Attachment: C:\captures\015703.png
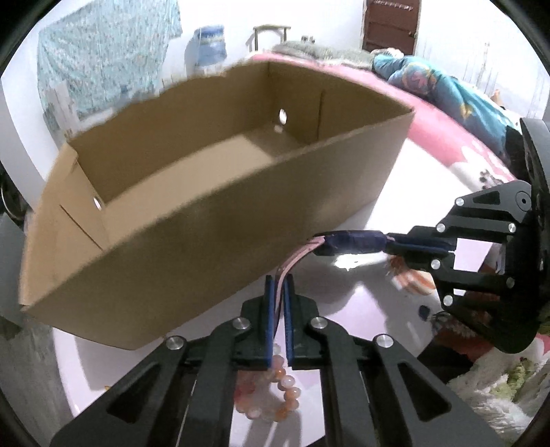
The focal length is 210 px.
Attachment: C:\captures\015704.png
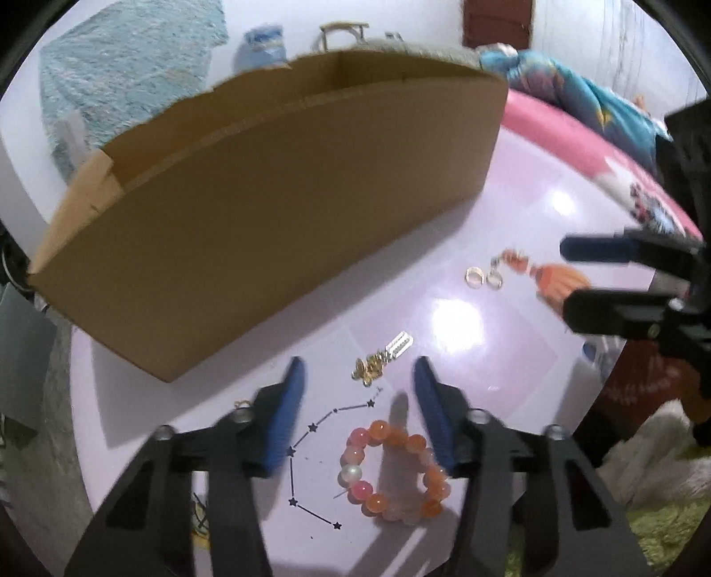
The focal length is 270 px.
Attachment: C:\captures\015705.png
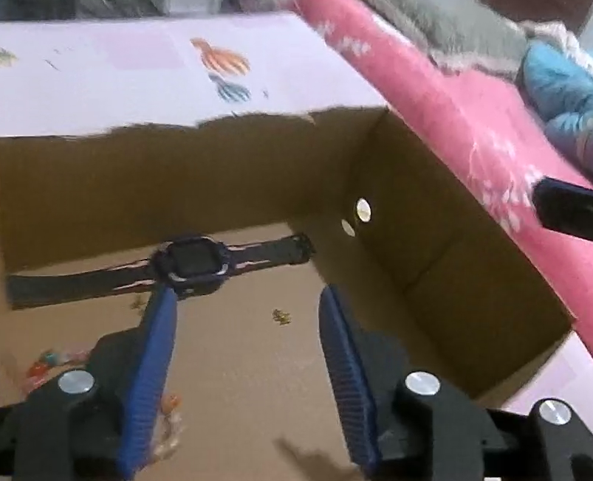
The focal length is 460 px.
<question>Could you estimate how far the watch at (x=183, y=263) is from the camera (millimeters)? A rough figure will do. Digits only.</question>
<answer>303</answer>
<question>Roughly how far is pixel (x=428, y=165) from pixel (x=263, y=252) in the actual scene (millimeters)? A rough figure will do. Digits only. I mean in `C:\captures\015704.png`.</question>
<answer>111</answer>
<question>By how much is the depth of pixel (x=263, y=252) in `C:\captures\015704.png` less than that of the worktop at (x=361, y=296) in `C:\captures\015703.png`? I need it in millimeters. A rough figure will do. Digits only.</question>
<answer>35</answer>
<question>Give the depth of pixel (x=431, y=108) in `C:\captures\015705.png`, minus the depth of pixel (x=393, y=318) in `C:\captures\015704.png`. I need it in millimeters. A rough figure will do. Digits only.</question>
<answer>401</answer>
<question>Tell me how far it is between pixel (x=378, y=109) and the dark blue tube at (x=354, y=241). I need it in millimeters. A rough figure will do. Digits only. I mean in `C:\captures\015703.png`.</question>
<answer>128</answer>
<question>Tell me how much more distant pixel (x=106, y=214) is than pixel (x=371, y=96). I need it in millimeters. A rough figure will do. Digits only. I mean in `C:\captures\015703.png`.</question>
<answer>62</answer>
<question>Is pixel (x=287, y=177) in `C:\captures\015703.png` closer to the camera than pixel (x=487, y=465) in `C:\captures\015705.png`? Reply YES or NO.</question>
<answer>NO.</answer>
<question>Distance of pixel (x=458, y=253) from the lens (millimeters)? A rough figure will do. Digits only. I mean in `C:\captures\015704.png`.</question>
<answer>177</answer>
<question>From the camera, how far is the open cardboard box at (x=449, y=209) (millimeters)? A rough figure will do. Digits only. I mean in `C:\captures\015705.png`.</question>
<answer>310</answer>
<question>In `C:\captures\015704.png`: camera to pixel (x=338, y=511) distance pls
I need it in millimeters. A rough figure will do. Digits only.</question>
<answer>102</answer>
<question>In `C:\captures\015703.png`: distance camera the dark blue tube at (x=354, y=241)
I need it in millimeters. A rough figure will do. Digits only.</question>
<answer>131</answer>
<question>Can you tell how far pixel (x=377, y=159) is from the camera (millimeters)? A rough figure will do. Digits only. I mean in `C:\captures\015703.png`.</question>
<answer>142</answer>
